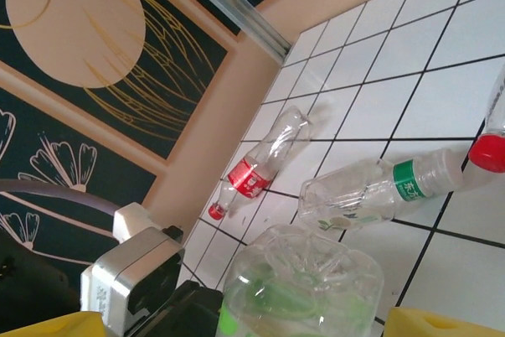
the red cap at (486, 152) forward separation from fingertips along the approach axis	18.5 cm
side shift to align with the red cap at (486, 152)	19.7 cm to the right
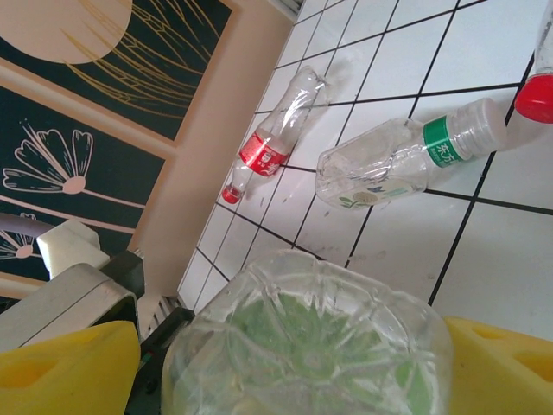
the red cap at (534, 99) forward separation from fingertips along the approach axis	15.7 cm
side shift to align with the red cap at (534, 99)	16.2 cm to the right
